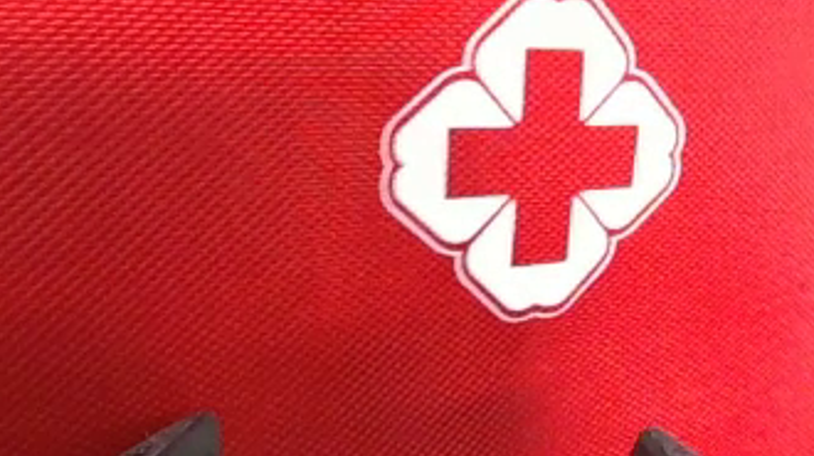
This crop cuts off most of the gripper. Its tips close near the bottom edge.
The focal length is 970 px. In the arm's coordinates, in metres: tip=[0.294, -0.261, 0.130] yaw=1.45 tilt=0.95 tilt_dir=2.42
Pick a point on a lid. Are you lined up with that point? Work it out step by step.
Lid: at (166, 99)
Where the gripper would land if it went straight down: (359, 421)
Gap right in the image ~ -0.033 m
Gap up in the image ~ 0.050 m
Image right, in the arm's axes = (cos(yaw), sin(yaw)) = (cos(1.45), sin(1.45)) = (0.121, 0.993)
Image up, in the arm's axes = (-sin(yaw), cos(yaw)) = (-0.993, 0.121)
Move = gap right * image right + gap up * image up = -0.033 * (0.121, 0.993) + 0.050 * (-0.993, 0.121) = (-0.054, -0.027) m
Goal = tip + move = (0.294, -0.261) + (-0.054, -0.027) = (0.240, -0.288) m
Distance to move = sqrt((-0.054)**2 + (-0.027)**2) = 0.060 m
Lined up (within 0.02 m)? 0.060 >= 0.02, so no
